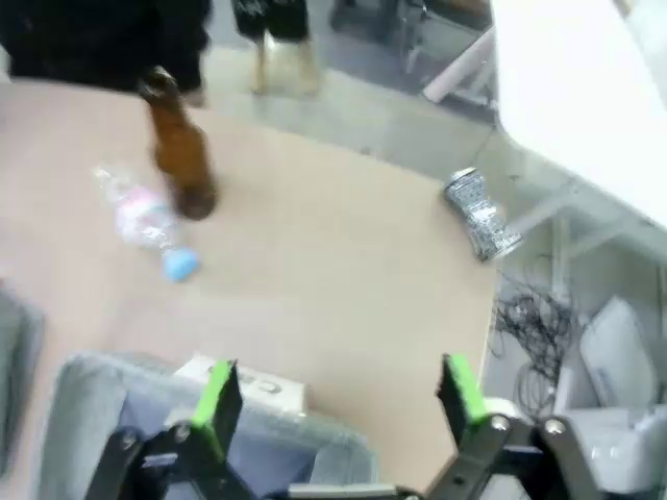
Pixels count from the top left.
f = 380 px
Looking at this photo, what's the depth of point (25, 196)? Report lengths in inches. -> 14.6in
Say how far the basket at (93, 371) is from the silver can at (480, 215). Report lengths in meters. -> 0.444m
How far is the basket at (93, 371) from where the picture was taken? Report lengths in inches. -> 11.7in
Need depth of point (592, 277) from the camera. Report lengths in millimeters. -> 1522mm
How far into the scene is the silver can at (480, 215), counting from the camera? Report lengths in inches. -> 16.1in
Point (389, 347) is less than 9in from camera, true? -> no
